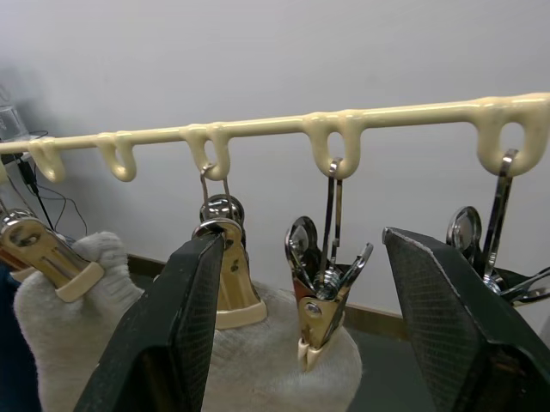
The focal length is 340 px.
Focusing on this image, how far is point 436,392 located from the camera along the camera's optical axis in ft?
0.244

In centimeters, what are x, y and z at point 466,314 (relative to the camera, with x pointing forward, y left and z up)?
(6.4, -3.7, -2.1)

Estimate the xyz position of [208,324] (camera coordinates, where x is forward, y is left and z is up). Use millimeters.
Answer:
(83, 17, -29)

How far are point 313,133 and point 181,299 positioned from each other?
0.086 m

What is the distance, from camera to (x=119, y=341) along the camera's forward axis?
0.062 m

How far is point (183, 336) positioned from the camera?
6.5 centimetres

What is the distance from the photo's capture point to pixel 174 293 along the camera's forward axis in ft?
0.230

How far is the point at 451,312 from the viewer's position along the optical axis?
6.8cm

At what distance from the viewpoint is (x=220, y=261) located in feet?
0.332

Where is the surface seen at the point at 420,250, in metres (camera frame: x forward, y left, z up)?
(0.084, -0.037, -0.011)

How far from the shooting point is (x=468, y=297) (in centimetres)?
6.6

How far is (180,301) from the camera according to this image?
0.068 meters

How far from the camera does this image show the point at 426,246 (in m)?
0.083
